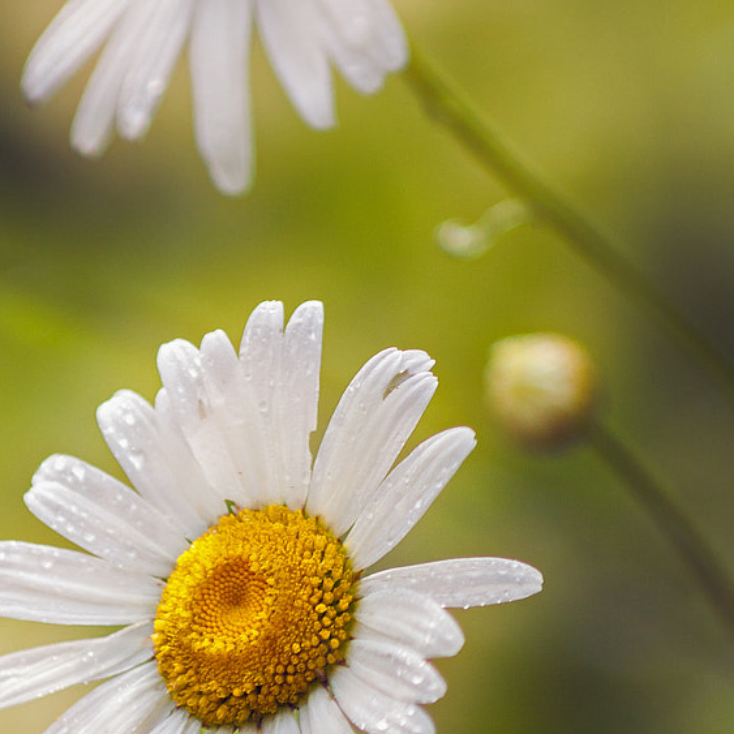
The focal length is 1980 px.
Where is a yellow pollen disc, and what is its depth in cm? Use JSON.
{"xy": [254, 614], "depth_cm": 12.4}
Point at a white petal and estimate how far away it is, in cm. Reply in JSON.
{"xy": [223, 74], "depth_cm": 14.8}
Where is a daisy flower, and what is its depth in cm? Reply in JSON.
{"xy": [234, 608], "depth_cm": 12.5}
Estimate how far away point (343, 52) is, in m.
0.138
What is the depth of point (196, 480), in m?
0.130
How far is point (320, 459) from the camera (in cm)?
12.5
